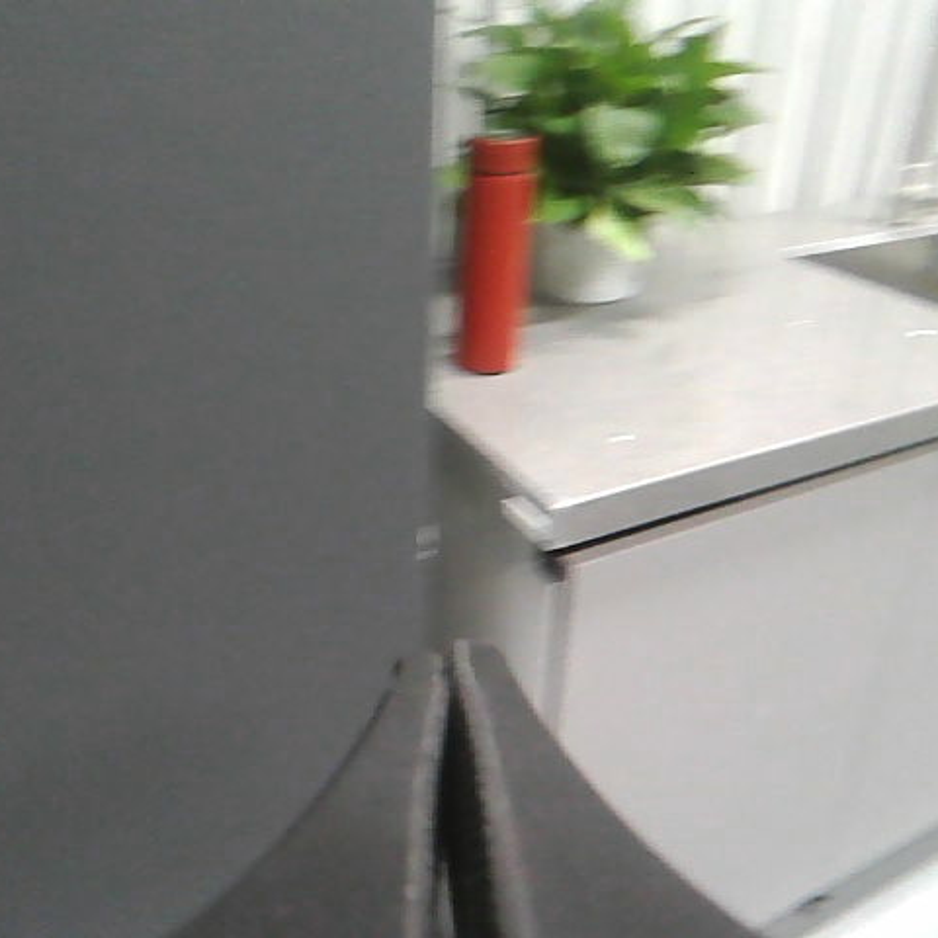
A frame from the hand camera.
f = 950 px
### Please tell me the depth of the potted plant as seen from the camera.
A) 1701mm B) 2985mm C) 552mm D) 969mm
D

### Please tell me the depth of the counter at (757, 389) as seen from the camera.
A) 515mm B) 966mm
B

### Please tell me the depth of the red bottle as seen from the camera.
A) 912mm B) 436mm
A

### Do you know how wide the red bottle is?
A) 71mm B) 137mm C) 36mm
A

